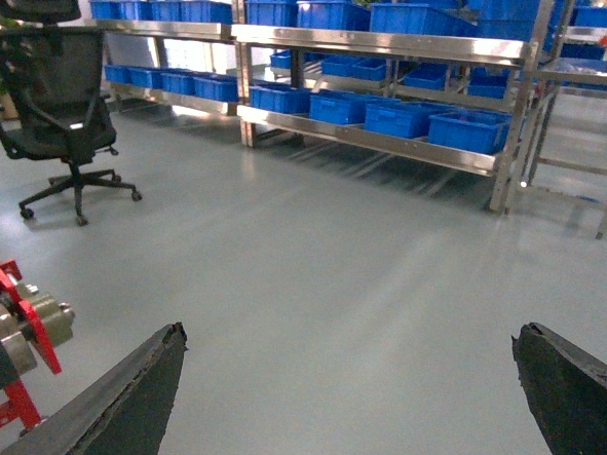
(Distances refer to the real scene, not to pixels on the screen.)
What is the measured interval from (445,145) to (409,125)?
0.820ft

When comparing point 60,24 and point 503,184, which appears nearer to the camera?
point 60,24

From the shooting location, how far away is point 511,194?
233.3 centimetres

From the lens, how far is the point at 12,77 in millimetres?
1906

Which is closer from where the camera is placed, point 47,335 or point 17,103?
point 47,335

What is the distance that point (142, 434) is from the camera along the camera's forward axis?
0.257 ft

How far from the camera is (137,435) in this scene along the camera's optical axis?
0.250 ft

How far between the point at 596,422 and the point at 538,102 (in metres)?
2.41

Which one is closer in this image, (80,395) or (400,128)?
(80,395)

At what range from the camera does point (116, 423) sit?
6.9cm

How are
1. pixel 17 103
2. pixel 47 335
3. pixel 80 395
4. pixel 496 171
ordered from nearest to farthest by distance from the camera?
pixel 80 395
pixel 47 335
pixel 17 103
pixel 496 171

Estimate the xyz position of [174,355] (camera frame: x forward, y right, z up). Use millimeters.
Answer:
(92, -29, -29)

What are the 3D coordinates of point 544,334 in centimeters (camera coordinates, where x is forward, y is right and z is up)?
(9.3, 5.6, -2.5)

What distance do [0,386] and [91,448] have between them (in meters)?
0.49

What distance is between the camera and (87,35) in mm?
2012

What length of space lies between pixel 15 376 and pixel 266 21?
2739 millimetres

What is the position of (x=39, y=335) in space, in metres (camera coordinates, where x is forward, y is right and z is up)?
(0.453, -0.290, -0.119)

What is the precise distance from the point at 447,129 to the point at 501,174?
1.279 feet

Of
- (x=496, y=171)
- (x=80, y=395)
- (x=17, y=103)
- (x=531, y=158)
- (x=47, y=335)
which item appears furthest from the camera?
(x=531, y=158)

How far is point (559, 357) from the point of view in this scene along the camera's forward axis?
0.277 feet

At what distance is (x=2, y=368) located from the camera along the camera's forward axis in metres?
0.44

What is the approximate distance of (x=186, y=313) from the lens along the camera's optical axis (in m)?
1.62

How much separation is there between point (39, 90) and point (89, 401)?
239.4cm
